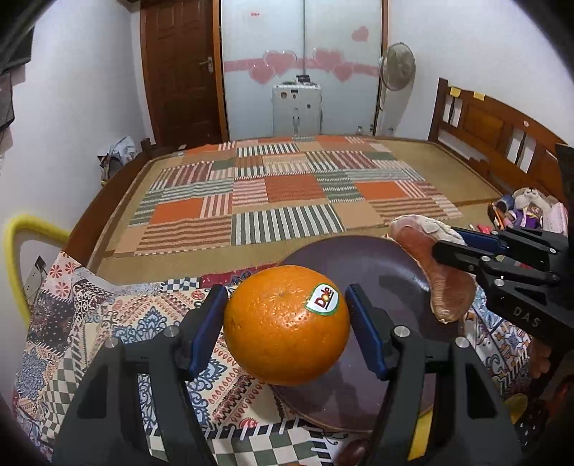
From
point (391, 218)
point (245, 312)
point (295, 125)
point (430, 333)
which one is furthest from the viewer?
point (295, 125)

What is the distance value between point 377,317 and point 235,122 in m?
2.009

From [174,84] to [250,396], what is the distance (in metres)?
2.675

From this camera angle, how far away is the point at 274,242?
0.534m

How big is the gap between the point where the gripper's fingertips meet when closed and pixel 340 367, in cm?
8.4

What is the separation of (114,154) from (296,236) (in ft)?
5.083

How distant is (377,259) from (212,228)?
46.7cm

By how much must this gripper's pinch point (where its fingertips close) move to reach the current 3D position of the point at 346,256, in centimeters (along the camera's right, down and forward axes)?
(6.1, -0.8, 9.5)

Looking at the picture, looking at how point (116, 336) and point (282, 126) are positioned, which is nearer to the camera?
point (116, 336)

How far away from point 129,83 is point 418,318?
2733 mm

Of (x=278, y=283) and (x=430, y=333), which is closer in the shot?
(x=278, y=283)

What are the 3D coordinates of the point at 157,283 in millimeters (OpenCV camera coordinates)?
(-299, 118, 434)

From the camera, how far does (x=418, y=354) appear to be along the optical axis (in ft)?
0.189

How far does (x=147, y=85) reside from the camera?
1672mm

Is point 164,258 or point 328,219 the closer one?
point 164,258

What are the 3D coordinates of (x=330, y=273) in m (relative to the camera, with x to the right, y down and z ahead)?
(0.042, 0.042, 0.214)

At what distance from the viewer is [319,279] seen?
0.106 meters

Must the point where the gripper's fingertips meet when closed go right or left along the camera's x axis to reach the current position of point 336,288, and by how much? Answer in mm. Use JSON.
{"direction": "right", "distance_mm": 25}

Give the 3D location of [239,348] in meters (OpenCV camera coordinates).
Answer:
(-0.022, 0.053, 0.088)

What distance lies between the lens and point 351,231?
22.10 inches

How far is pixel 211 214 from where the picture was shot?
0.620 metres

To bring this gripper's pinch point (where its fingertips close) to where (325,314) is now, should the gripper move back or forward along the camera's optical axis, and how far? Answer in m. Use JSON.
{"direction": "back", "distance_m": 0.040}

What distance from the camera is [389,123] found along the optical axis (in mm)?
1754

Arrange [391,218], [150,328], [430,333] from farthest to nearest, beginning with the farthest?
[391,218], [150,328], [430,333]

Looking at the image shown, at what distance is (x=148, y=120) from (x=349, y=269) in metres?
2.760

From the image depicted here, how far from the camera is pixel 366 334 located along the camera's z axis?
8.0cm

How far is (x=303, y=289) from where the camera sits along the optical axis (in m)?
0.098
